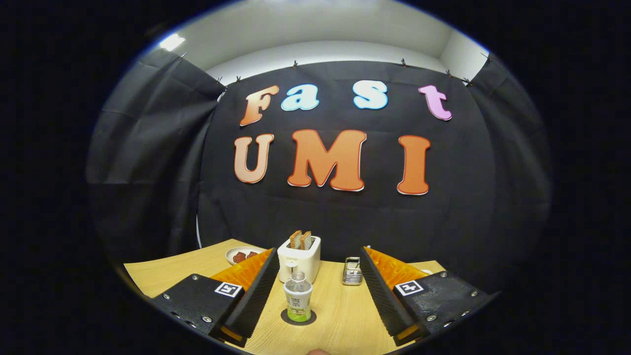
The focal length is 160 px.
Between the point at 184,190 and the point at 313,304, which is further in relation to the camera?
the point at 184,190

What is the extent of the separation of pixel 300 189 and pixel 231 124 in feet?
2.283

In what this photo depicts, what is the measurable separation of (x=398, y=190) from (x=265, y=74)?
1221 mm

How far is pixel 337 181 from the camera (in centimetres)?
62.4

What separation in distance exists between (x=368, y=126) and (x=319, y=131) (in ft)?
0.672

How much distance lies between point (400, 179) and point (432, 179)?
0.472ft

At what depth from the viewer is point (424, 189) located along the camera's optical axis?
1.765 ft

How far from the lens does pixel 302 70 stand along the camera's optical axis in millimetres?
763

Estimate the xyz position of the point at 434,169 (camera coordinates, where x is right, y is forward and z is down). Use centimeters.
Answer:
(45.8, 53.1, -6.4)

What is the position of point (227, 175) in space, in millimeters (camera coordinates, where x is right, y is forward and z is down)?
(-530, 827, -57)

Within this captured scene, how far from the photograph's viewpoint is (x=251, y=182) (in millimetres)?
762

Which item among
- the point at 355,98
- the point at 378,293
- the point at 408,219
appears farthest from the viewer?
the point at 355,98

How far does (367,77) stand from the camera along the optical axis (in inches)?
25.09

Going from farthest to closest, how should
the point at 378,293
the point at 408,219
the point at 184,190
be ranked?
the point at 184,190 → the point at 408,219 → the point at 378,293

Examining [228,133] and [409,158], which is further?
[228,133]

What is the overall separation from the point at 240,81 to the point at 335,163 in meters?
1.201

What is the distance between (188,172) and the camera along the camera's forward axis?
0.818 meters

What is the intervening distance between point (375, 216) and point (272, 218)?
45.8cm

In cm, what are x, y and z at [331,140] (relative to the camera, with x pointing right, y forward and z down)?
(4.6, 64.0, -20.4)

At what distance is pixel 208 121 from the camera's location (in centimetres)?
92.9

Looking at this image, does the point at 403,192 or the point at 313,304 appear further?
the point at 403,192

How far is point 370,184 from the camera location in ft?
1.950

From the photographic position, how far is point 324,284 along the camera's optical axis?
0.385 m
